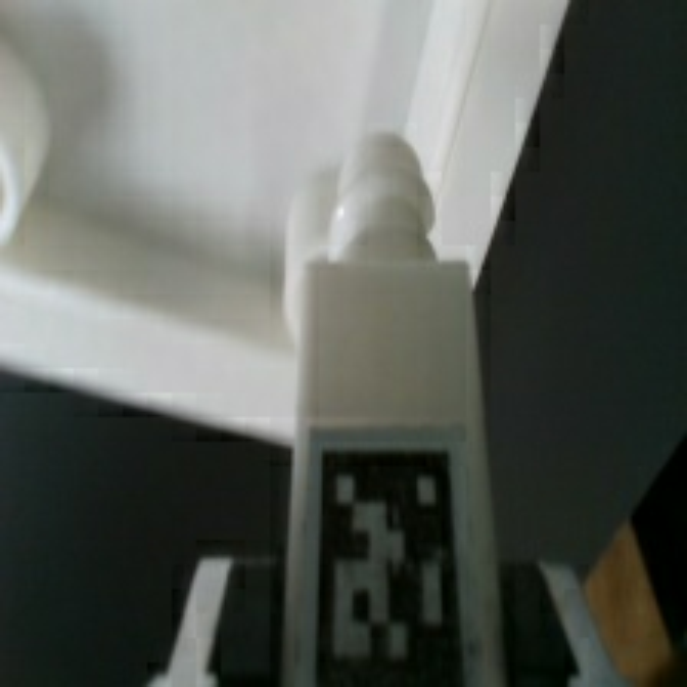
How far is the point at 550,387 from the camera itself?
22.3cm

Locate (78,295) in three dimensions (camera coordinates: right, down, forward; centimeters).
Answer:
(-9.0, -0.8, 16.2)

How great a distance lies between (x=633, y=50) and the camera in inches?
6.50

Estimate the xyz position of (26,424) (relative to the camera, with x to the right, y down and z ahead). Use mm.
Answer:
(-143, 22, 215)

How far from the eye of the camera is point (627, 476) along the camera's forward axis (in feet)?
0.818

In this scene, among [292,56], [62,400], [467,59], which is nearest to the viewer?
[467,59]

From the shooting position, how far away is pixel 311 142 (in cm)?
17.0

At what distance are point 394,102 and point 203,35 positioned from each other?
63 millimetres

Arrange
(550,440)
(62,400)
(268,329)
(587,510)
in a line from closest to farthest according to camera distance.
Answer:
1. (268,329)
2. (62,400)
3. (550,440)
4. (587,510)

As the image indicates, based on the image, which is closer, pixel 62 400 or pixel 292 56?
pixel 292 56

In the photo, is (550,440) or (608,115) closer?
(608,115)

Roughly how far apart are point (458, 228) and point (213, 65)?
0.278 feet

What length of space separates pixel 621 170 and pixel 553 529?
12.4 cm

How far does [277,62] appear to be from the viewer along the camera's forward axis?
159 millimetres

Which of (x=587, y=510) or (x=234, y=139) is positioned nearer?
(x=234, y=139)

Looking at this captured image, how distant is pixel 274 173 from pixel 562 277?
4.69 inches

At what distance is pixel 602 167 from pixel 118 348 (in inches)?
7.05

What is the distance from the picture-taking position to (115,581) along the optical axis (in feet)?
0.861

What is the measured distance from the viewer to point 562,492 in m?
0.251

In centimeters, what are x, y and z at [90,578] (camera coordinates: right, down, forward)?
(-13.8, 7.2, 26.0)

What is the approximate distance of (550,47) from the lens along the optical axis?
0.134 m

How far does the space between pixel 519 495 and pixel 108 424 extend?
7.89 inches

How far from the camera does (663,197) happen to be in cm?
18.8
